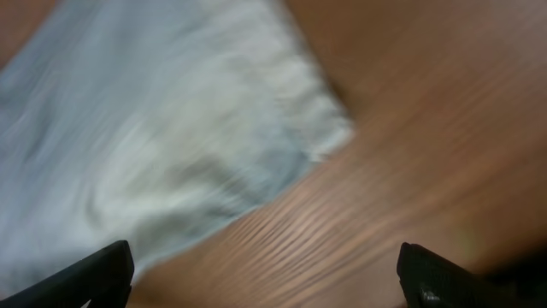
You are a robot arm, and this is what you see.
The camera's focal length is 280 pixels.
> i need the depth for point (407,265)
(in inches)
3.5 in.
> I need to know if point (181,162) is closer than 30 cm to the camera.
yes
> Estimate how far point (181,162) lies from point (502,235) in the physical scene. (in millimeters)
I get 293 mm.
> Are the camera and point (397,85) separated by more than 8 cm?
yes
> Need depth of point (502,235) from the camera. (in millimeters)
Roughly 244 mm.
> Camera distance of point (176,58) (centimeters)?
About 19.9 cm.
